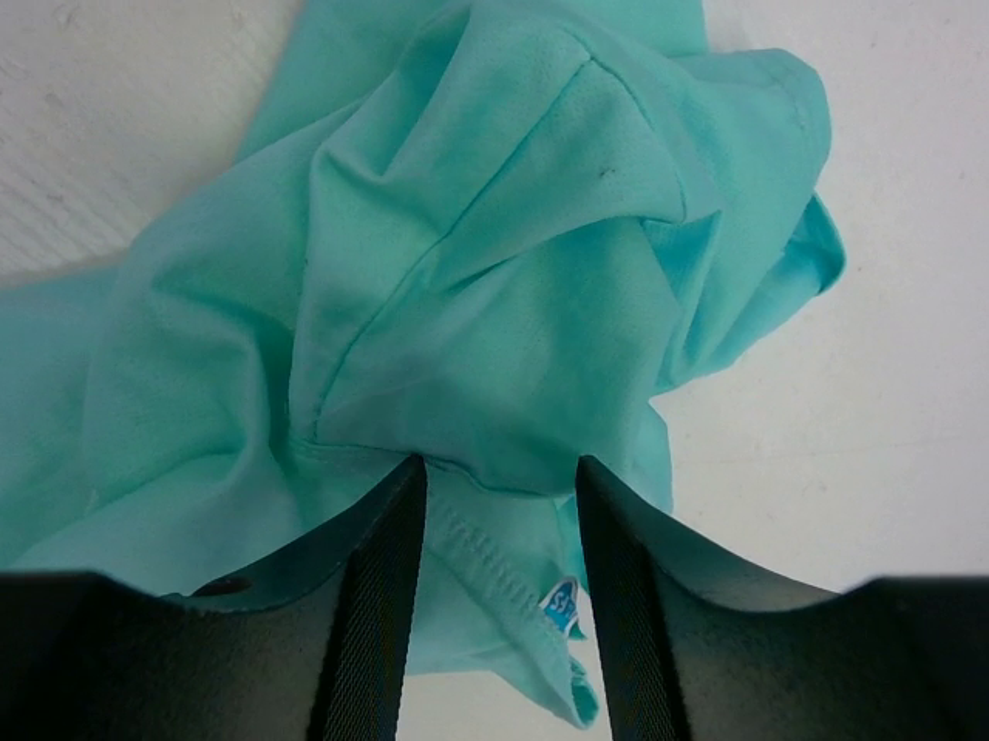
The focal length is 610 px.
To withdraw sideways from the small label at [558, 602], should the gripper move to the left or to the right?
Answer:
left
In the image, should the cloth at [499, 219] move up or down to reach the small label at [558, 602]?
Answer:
down
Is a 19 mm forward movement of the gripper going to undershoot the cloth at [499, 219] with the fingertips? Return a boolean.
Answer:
true
